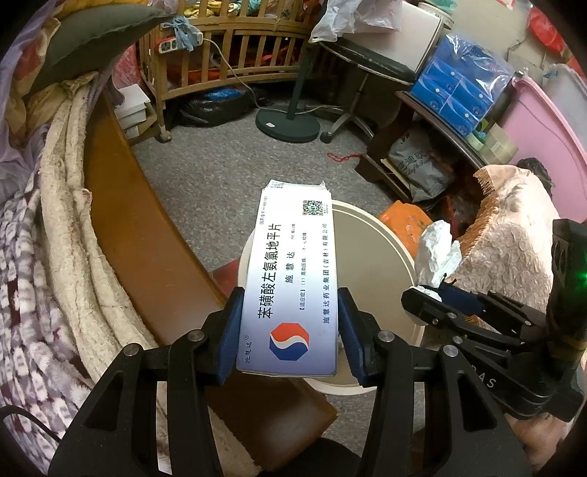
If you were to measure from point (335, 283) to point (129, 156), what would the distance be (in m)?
0.25

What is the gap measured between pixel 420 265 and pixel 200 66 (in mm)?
1006

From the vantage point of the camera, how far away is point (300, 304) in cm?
10.3

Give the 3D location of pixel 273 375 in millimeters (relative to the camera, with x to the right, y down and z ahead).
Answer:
(-8, 62, 90)

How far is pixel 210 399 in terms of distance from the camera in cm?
11.1

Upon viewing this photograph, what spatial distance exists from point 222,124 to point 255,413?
43.98 inches

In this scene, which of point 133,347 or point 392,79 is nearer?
point 133,347

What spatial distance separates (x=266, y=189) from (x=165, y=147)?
92.3cm

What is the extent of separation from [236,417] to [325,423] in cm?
6.2

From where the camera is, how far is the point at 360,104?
1.05m

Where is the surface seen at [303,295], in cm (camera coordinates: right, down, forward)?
(0.6, 2.6, 10.6)

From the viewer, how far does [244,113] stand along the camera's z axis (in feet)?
3.38

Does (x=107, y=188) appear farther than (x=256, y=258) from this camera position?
Yes

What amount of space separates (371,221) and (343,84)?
1.32 metres

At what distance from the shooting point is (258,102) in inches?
40.52

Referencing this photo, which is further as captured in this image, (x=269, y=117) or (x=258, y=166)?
(x=269, y=117)

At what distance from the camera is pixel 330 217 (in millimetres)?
130

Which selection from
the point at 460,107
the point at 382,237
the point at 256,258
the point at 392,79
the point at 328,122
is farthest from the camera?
the point at 328,122

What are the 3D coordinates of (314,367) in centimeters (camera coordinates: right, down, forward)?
(1.1, 5.7, 9.0)

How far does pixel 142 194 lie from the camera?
0.18 metres

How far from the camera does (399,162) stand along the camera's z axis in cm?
81.0

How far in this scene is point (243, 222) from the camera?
28.41 inches

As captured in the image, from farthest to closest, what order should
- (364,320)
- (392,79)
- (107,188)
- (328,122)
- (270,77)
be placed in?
(328,122), (270,77), (392,79), (107,188), (364,320)
